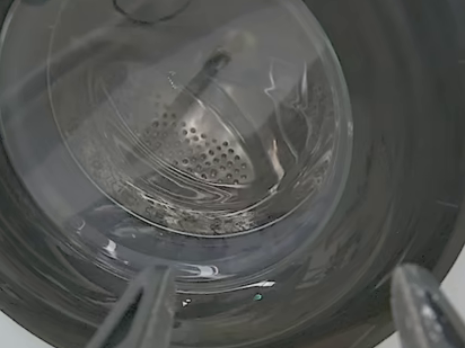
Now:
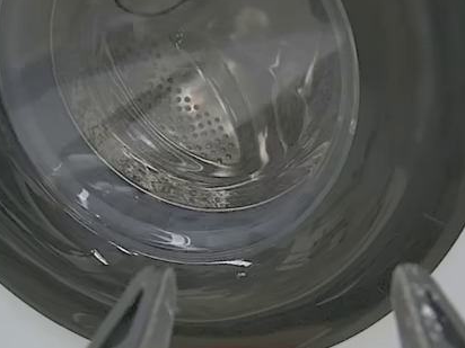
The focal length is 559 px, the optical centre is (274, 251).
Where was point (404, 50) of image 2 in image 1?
[384, 47]
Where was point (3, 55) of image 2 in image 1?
[10, 132]
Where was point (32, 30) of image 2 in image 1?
[31, 103]
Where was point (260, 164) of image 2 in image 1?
[276, 178]
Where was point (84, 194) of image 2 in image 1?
[110, 245]
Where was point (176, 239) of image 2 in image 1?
[204, 270]
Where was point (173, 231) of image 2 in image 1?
[199, 263]
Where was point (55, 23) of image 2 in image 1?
[51, 91]
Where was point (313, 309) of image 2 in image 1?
[349, 313]
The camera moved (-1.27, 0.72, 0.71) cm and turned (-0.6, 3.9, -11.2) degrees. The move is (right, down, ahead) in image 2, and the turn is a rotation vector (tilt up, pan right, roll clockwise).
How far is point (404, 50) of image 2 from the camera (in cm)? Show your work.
Match in image 1: (384, 47)
Lens distortion: small
Without the rotation = (384, 47) rotated by (0.6, -3.9, 11.2) degrees = (383, 65)
Disparity in x = 383 - 404 = -21 px
Pixels from centre = 383 - 274 = 109 px
Depth = (focal length * move right - pixels from centre * move ahead) / disparity = (559 * (-1.27) - 109 * 0.71) / (-21) = (-709.93 - 77.39) / (-21) = -787.32 / (-21) = 37.5 cm
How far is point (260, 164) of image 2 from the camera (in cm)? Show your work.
Match in image 1: (276, 178)
Lens distortion: small
Without the rotation = (276, 178) rotated by (0.6, -3.9, 11.2) degrees = (253, 170)
Disparity in x = 253 - 260 = -7 px, too small to triangulate
Depth by eye ~ 50.6 cm
